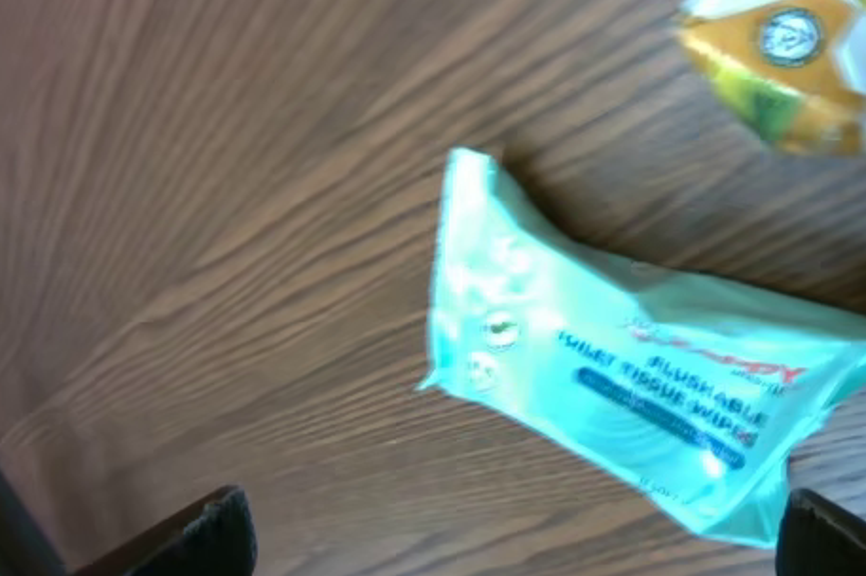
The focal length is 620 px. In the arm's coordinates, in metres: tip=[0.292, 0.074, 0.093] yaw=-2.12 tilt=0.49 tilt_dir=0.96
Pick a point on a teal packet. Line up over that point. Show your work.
Teal packet: at (679, 372)
Where the gripper would land: (658, 325)
Offset right in the image ≈ 0.006 m
Offset up in the image ≈ -0.012 m
Image right, in the arm's axes = (cos(yaw), sin(yaw)) = (cos(-2.12), sin(-2.12)) = (-0.522, -0.853)
Image up, in the arm's axes = (-sin(yaw), cos(yaw)) = (0.853, -0.522)
Move = offset right × image right + offset up × image up = 0.006 × (-0.522, -0.853) + (-0.012) × (0.853, -0.522) = (-0.013, 0.001) m
Goal = tip + move = (0.292, 0.074) + (-0.013, 0.001) = (0.279, 0.075) m
Length of the move = √((-0.013)² + 0.001²) = 0.013 m
Lined up already (within 0.02 m)? 0.013 < 0.02, so yes
